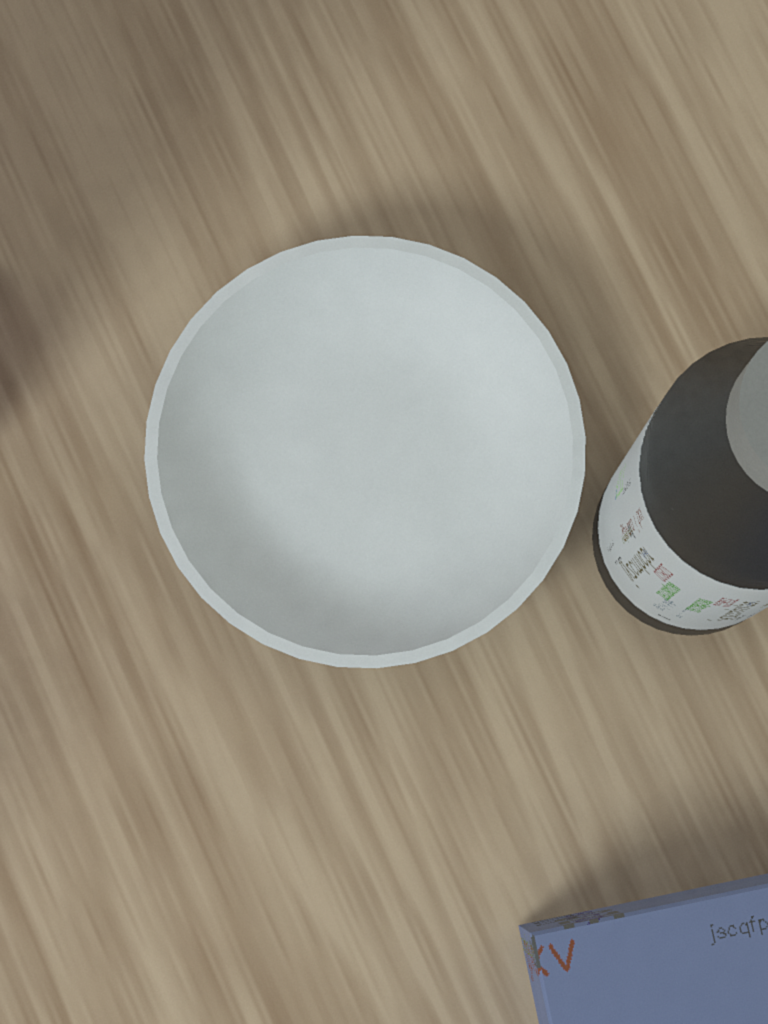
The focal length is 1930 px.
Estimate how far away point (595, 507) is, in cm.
48.1
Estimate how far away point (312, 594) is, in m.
0.471
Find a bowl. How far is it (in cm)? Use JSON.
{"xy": [365, 452], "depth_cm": 47.9}
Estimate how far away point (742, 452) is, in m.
0.337
